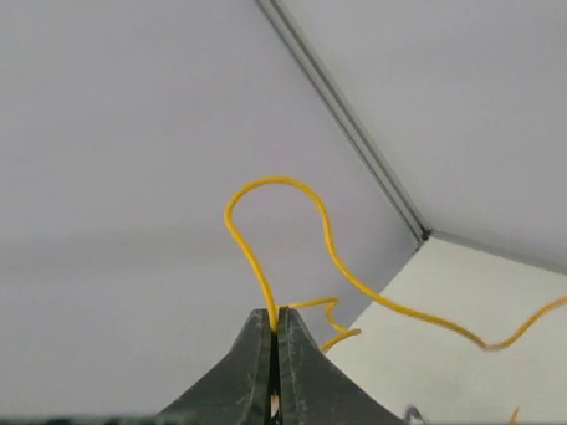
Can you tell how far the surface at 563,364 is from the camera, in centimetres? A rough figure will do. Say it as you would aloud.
Seventy-two centimetres.
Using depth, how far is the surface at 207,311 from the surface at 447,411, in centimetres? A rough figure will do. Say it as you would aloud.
Forty-two centimetres.
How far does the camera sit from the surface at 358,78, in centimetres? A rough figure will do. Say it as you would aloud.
Eighty-six centimetres.
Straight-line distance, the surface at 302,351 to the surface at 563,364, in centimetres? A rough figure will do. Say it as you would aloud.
Seventy-four centimetres.
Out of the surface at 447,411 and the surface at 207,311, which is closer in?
The surface at 447,411.
